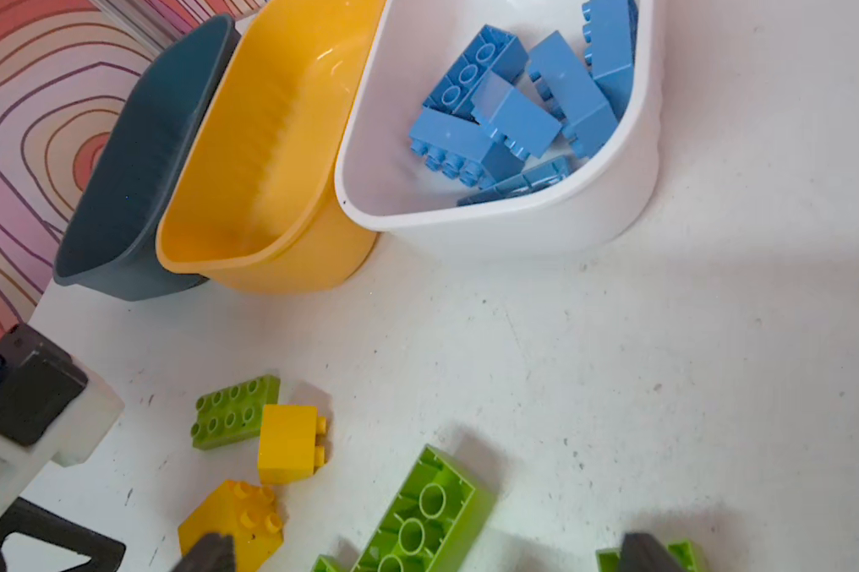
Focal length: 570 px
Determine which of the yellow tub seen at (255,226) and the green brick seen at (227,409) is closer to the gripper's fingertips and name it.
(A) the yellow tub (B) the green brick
B
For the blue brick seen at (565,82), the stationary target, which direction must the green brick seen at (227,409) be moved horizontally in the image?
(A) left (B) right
B
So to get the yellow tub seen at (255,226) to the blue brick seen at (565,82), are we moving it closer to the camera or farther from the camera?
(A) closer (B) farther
A
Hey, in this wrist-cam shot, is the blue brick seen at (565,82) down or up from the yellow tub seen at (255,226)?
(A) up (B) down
A
